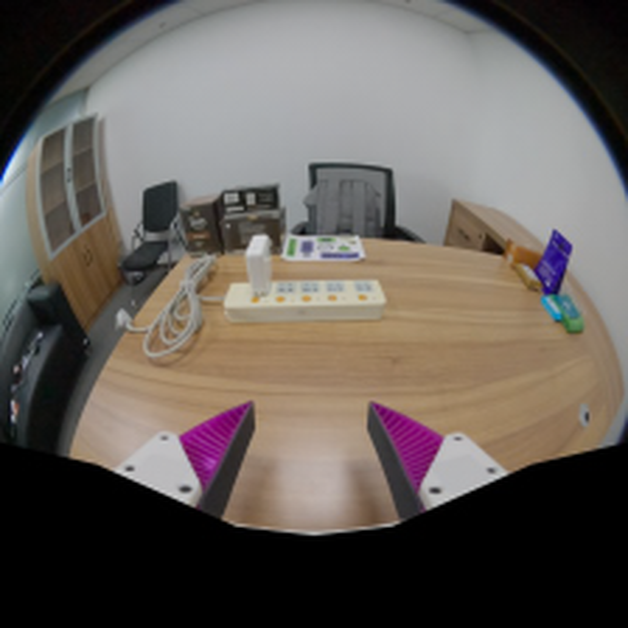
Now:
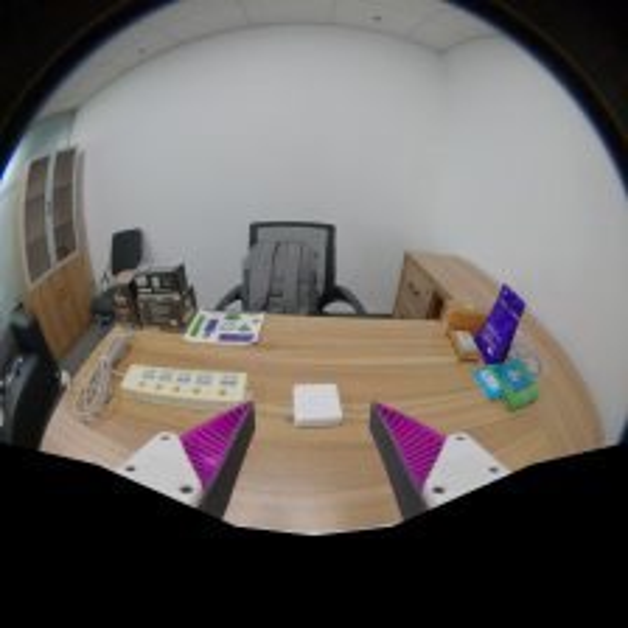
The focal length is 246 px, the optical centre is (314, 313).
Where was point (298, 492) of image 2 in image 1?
[457, 386]
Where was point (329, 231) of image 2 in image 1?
[387, 174]
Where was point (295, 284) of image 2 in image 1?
[363, 220]
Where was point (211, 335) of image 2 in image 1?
[311, 254]
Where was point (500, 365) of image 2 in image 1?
[556, 296]
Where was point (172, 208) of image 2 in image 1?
[211, 158]
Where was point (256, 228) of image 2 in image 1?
[315, 169]
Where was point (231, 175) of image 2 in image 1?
[275, 123]
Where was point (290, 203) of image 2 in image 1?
[337, 149]
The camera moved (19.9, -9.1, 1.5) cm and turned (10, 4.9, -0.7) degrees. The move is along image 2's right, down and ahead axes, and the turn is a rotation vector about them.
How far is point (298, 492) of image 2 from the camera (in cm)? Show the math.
In image 1: (457, 386)
Lens distortion: too large to triangulate
Depth ≈ 27.3 cm
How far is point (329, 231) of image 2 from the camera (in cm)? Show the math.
In image 1: (387, 174)
Lens distortion: too large to triangulate
Depth ≈ 112.9 cm
